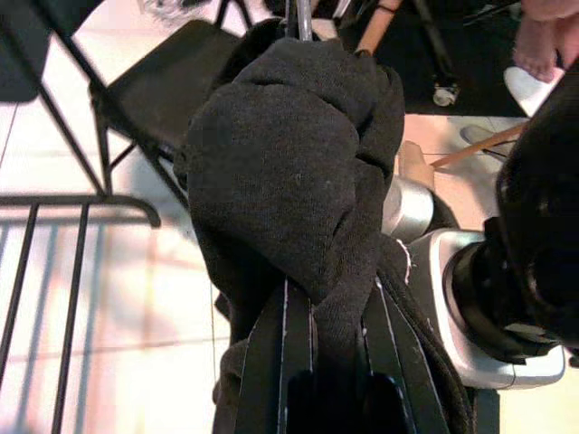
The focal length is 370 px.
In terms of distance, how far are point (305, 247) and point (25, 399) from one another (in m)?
0.92

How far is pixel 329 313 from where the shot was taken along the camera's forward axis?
3.04 inches

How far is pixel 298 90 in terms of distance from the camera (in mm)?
97

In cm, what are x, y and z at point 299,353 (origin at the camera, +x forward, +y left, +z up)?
(6.9, -0.2, -2.6)

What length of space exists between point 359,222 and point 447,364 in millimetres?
40

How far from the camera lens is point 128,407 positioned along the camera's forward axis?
0.77 m

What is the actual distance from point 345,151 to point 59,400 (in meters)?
0.83

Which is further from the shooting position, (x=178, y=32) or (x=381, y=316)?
(x=178, y=32)

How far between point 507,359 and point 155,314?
78.0 cm

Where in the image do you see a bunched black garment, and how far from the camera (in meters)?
[290, 171], 0.086 meters

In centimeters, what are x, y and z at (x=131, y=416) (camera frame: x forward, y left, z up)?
(76.5, 32.9, -42.1)

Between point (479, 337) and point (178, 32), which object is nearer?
point (479, 337)

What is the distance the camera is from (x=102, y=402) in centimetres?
76.6

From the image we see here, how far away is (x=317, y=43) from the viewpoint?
11.9cm

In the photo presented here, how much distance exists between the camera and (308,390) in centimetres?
6.7

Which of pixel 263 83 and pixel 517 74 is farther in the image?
pixel 517 74

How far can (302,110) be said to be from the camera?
0.09 metres

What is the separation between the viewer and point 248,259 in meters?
0.09
